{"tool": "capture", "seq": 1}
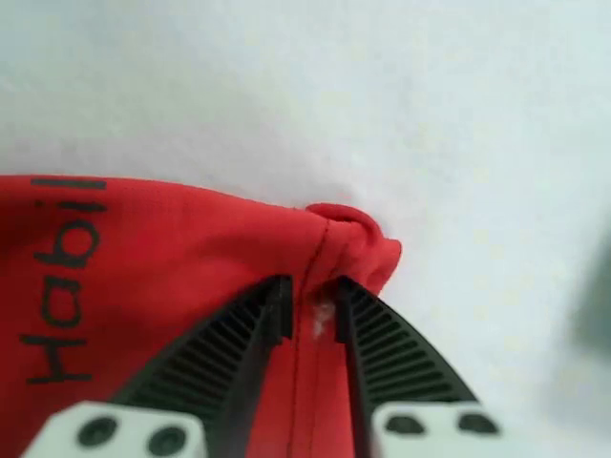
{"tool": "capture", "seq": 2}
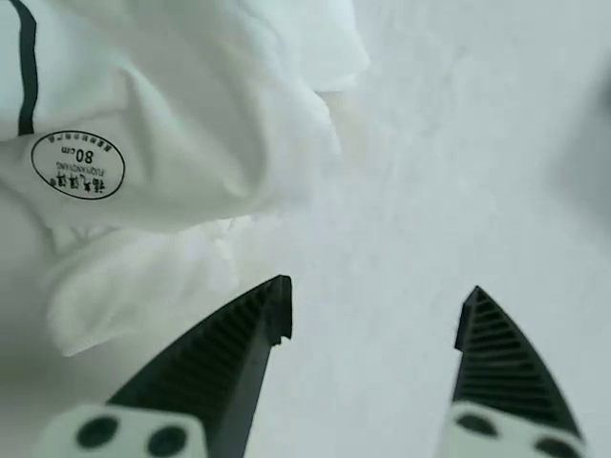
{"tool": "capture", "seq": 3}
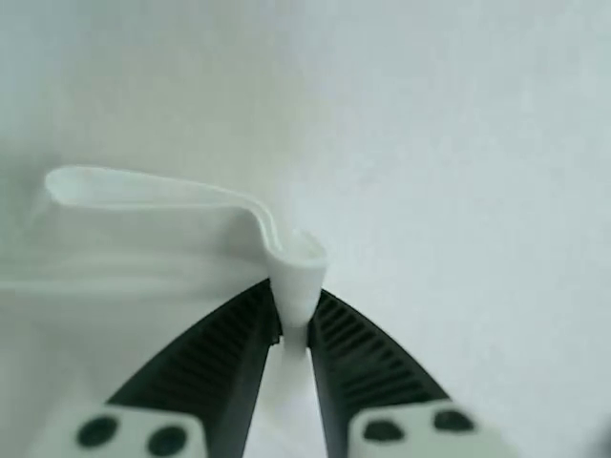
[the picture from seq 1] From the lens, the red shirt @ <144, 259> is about 122 mm away.
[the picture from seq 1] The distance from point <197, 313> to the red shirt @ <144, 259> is 22 mm.
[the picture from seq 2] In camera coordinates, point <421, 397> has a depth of 205 mm.
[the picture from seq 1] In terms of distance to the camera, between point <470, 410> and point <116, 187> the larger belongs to point <116, 187>.
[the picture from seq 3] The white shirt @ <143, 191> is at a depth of 141 mm.
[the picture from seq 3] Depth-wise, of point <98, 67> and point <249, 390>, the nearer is point <249, 390>.
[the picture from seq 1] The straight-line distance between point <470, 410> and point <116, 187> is 101 mm.
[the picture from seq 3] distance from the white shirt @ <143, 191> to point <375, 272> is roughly 92 mm
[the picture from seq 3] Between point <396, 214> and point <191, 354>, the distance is 102 mm.
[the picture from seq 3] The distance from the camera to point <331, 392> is 82 mm.
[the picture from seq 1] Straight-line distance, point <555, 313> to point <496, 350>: 21 mm.
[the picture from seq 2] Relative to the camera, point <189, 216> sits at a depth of 179 mm.
